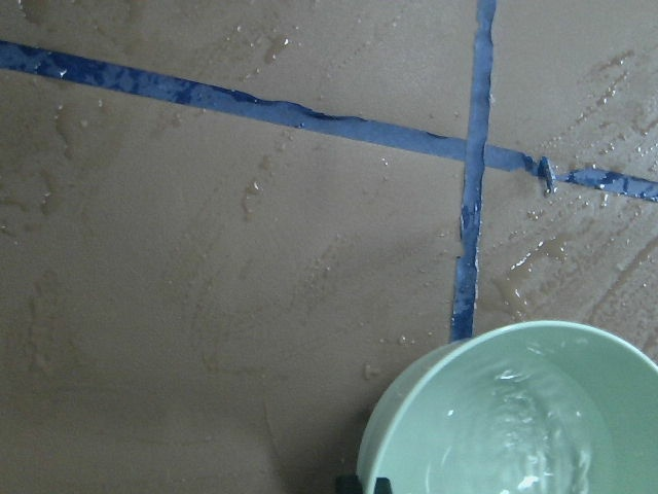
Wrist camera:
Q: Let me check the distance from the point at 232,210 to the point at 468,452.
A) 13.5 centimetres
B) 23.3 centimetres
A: A
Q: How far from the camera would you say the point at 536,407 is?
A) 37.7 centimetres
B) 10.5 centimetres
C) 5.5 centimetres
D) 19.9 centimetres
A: D
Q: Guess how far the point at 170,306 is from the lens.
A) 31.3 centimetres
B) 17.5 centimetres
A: B
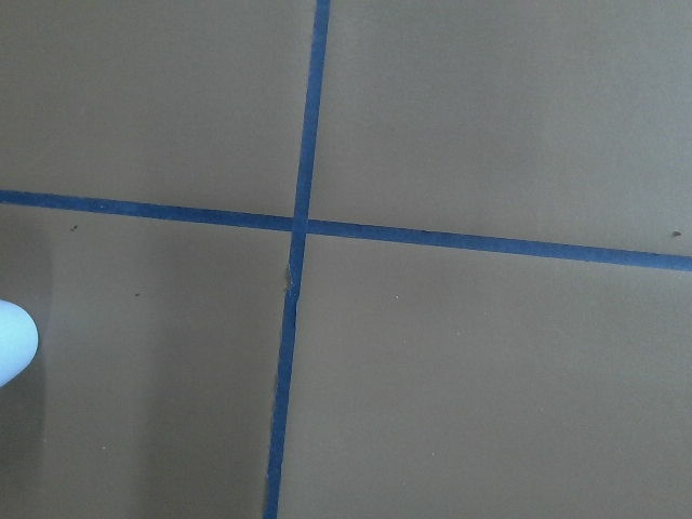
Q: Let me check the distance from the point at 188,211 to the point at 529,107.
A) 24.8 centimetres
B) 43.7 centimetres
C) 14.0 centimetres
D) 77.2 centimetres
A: A
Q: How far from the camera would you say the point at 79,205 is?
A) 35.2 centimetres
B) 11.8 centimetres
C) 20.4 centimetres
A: A
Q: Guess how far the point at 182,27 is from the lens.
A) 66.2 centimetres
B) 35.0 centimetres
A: B
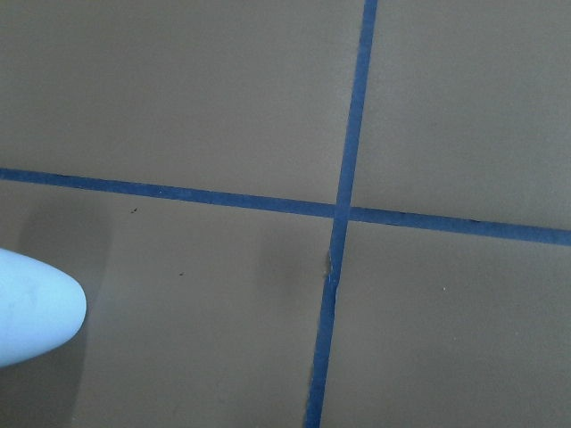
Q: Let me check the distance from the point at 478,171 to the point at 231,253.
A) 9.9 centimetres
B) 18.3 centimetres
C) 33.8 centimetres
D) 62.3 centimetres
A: B
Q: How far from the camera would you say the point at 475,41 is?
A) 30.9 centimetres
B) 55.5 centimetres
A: A
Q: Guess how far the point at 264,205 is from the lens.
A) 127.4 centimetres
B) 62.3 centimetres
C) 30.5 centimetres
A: C
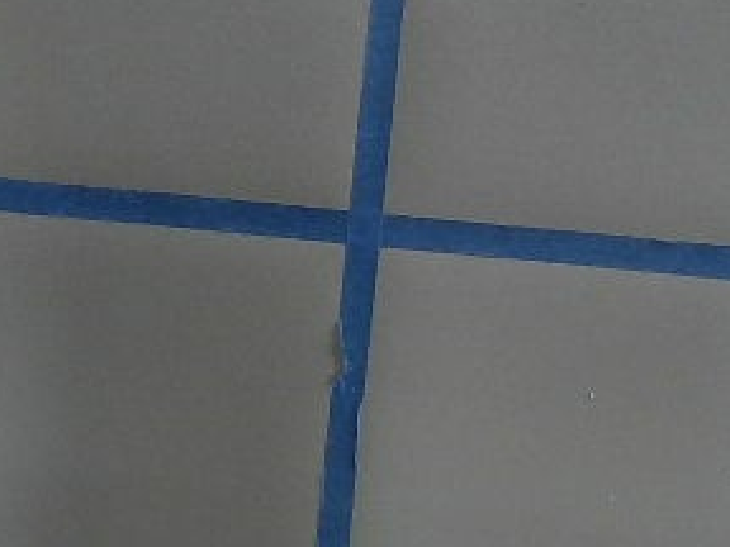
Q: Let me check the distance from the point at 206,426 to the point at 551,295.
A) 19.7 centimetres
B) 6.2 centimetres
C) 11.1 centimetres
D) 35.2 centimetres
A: C
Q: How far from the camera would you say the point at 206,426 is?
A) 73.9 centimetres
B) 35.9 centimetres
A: B
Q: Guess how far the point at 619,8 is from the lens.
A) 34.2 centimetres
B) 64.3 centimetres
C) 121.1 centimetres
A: A
